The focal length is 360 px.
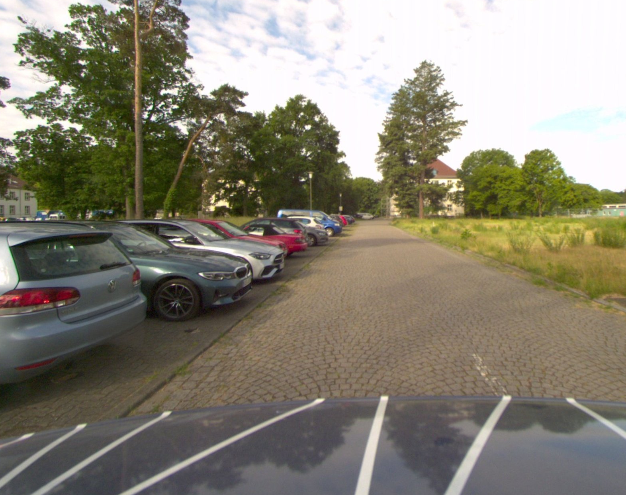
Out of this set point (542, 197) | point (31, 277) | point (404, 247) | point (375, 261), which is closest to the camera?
point (31, 277)

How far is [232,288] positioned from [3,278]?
3012 millimetres

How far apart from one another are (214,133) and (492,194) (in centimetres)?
5244

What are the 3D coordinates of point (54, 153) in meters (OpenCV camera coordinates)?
(-40.51, -15.65, 67.72)

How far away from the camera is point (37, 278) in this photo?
376cm

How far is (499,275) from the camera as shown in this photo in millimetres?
9235

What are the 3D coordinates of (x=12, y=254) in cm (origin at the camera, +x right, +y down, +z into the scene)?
(-245, 3, 367)

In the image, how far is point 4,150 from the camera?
51987 millimetres

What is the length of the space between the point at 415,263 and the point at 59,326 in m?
9.64

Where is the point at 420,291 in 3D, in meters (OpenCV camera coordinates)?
(2.37, 0.94, 7.57)

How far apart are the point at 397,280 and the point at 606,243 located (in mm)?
9897

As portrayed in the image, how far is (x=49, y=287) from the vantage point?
3.88 m

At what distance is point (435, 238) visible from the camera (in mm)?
21648

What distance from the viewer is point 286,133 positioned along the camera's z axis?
259ft

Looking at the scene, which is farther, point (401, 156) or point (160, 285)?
point (401, 156)

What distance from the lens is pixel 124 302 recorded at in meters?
4.45

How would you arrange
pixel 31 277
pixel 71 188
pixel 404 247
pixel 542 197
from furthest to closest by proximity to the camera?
pixel 71 188 > pixel 542 197 > pixel 404 247 > pixel 31 277

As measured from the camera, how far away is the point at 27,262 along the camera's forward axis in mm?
3709

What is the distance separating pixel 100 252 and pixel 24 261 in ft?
3.05

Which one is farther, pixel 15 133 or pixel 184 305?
pixel 15 133

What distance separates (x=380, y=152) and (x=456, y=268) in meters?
61.3

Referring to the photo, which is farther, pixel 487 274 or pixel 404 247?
pixel 404 247

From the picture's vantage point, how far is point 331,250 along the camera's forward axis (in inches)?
695
